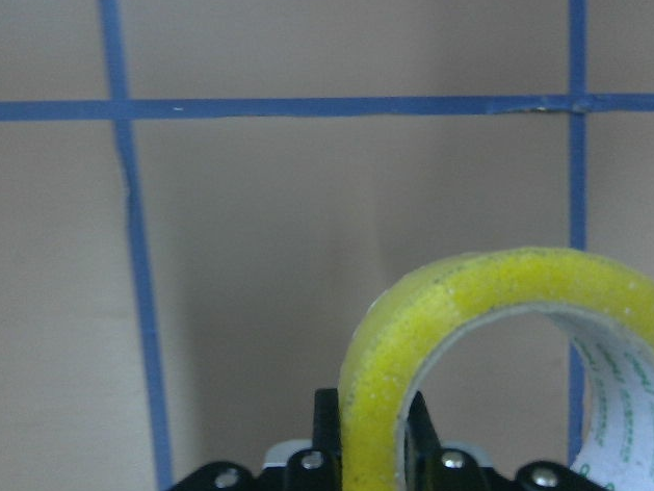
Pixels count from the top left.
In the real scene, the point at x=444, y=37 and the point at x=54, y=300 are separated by 9.9 inches, point to point.
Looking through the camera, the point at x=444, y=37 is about 10.1 inches away.
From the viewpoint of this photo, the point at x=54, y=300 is 10.2 inches away.
